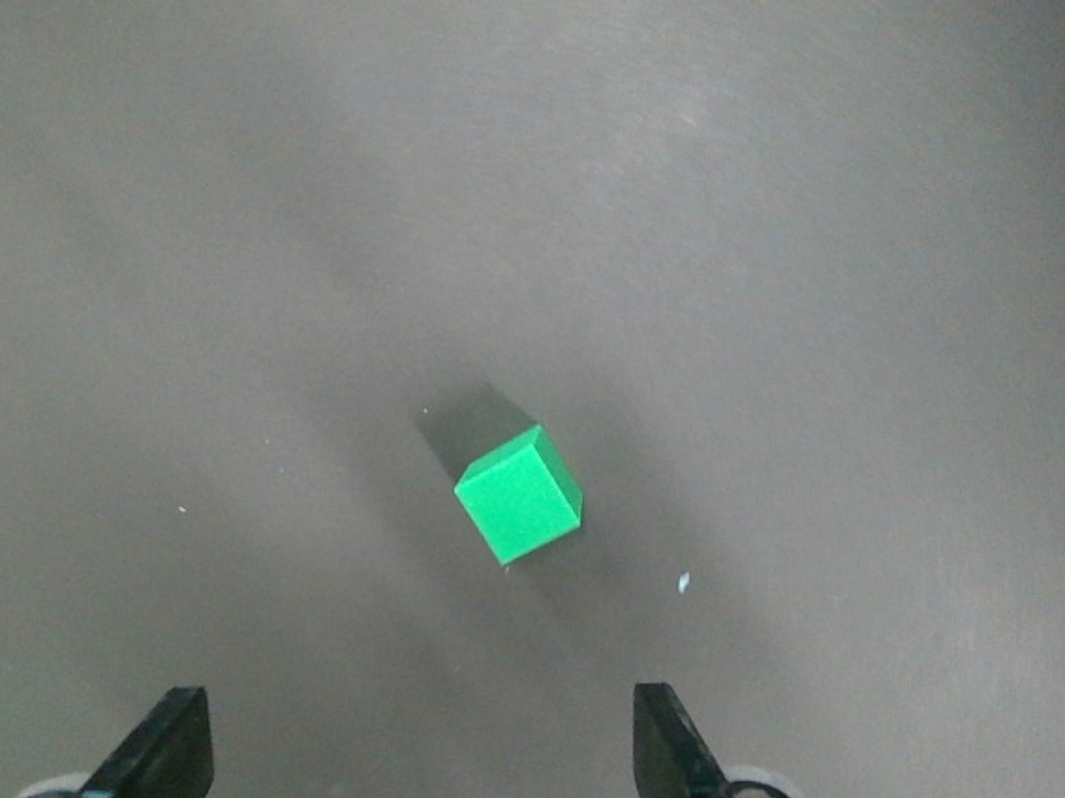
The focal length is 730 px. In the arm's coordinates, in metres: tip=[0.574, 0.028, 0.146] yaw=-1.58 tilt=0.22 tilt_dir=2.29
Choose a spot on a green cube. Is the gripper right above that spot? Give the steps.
Green cube: pixel (521, 492)
Where the gripper would land: (492, 552)
Error right in the image ≈ 0.011 m
Error up in the image ≈ 0.023 m
Image right, in the arm's axes = (cos(yaw), sin(yaw)) = (cos(-1.58), sin(-1.58)) = (-0.009, -1.000)
Image up, in the arm's axes = (-sin(yaw), cos(yaw)) = (1.000, -0.009)
Move = error right × image right + error up × image up = 0.011 × (-0.009, -1.000) + 0.023 × (1.000, -0.009) = (0.023, -0.011) m
New position = tip + move = (0.574, 0.028) + (0.023, -0.011) = (0.597, 0.017) m
Distance to move = √(0.023² + (-0.011)²) = 0.025 m
Lined up (within 0.02 m)? 0.025 ≥ 0.02, so no
